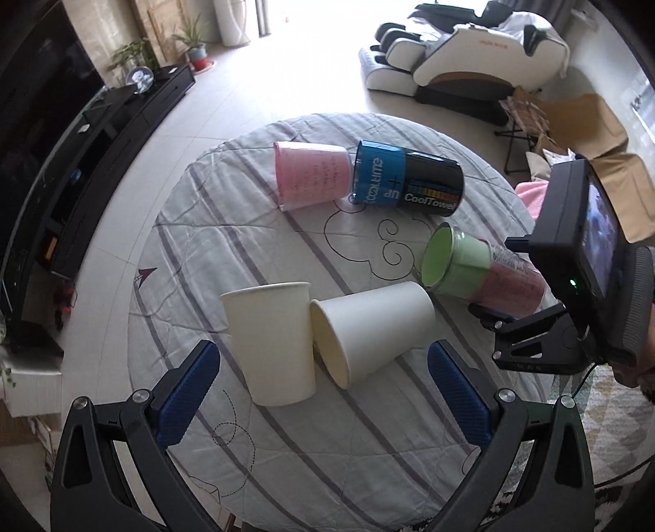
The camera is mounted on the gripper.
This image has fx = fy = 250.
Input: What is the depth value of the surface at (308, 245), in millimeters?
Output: Somewhere near 245 millimeters.
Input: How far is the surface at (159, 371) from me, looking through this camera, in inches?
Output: About 7.9 inches.
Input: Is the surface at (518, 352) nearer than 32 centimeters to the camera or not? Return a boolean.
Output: true
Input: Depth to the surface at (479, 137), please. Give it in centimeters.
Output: Roughly 127.6 centimeters from the viewpoint.
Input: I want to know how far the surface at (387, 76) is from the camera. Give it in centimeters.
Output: Maybe 118.5 centimeters.
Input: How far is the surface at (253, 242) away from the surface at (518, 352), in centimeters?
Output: About 25.3 centimeters apart.
